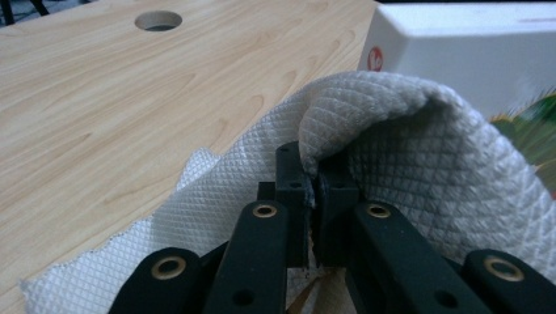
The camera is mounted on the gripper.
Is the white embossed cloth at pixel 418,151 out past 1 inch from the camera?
yes
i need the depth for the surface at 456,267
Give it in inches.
2.4
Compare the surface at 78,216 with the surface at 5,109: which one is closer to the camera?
surface at 78,216
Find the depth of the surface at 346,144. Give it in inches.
3.3
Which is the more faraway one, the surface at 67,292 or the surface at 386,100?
surface at 67,292
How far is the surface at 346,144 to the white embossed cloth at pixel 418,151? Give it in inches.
0.8
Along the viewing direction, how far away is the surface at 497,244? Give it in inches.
2.5
